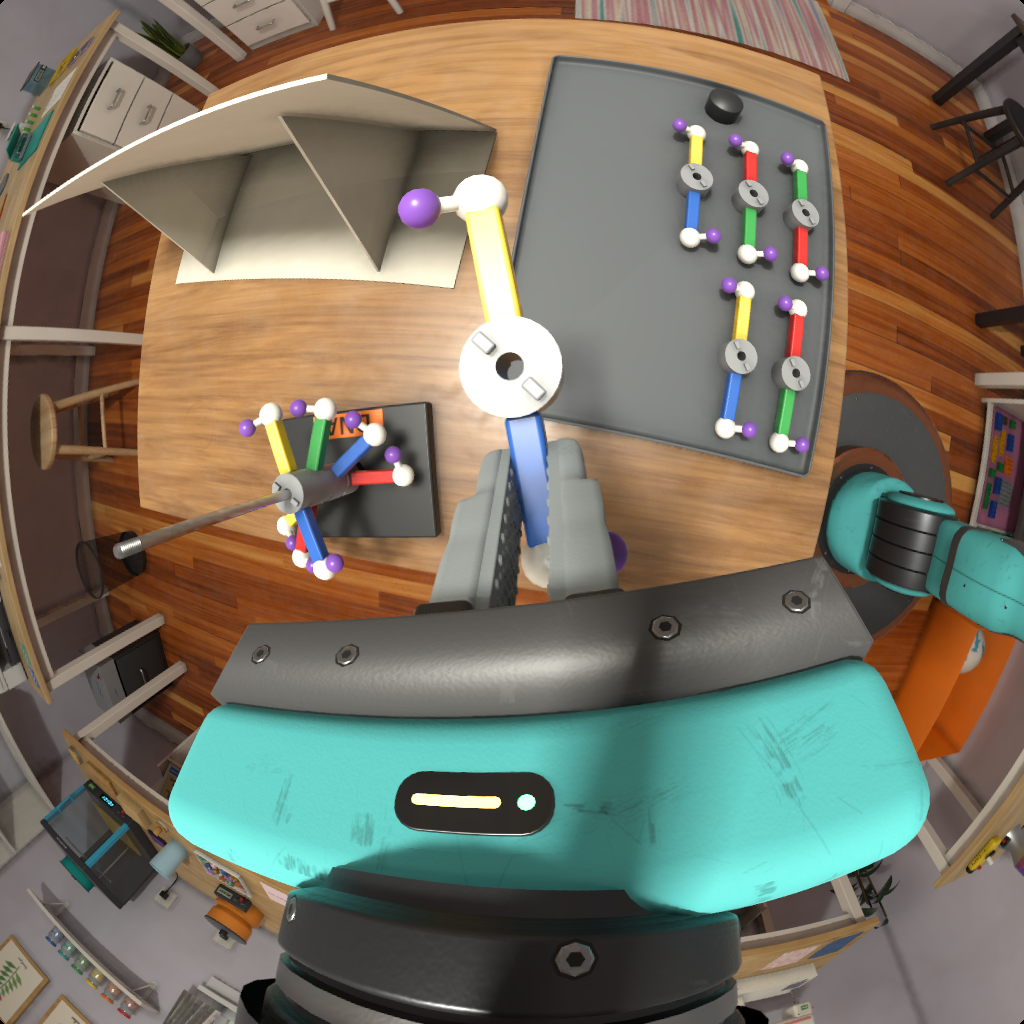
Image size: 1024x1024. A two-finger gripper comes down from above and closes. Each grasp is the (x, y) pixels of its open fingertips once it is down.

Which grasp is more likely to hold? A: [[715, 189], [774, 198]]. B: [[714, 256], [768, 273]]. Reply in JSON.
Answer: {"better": "A", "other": "off_balance"}

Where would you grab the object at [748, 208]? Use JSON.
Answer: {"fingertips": [[722, 198], [770, 208]]}

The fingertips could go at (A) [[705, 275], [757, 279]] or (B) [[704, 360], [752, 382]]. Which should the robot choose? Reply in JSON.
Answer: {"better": "B", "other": "slips"}

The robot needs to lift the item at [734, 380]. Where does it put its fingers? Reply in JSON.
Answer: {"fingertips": [[706, 356], [758, 363]]}

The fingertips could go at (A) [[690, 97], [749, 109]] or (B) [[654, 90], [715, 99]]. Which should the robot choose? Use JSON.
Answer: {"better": "A", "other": "finger_hits_object"}

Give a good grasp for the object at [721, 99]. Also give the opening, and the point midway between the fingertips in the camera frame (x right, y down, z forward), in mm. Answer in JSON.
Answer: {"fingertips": [[697, 98], [746, 122]], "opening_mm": 58, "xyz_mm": [222, -425, 280]}

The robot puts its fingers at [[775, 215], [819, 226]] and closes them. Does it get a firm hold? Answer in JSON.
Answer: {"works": true}

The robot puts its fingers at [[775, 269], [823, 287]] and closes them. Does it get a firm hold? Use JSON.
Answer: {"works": false, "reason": "off_balance"}

